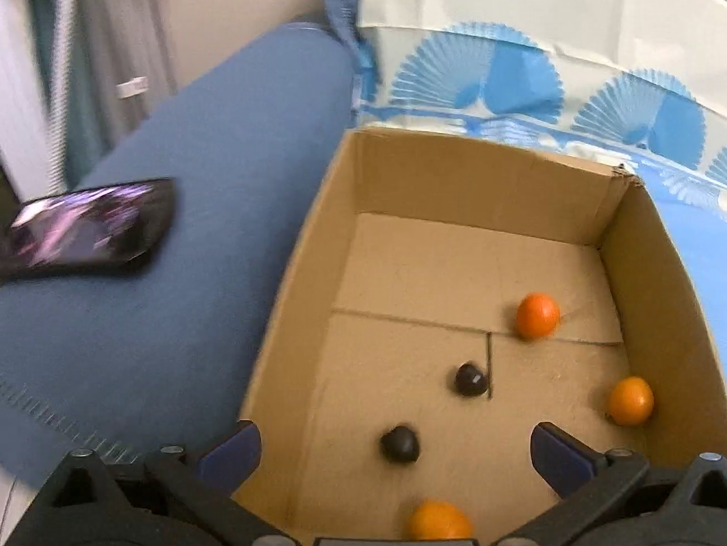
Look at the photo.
Prompt: To push the orange at [632, 399] toward the small dark fruit at [399, 444], should I put my hand on the right or left side of the orange at [632, 399], as seen from the camera?
Response: right

Prompt: If the phone were turned to face toward the small dark fruit at [399, 444], which way would it face in the image, right or left?
Response: right

Prompt: If the orange at [632, 399] were pushed toward the right edge of the photo, would it get horizontally farther from the phone?
Response: yes

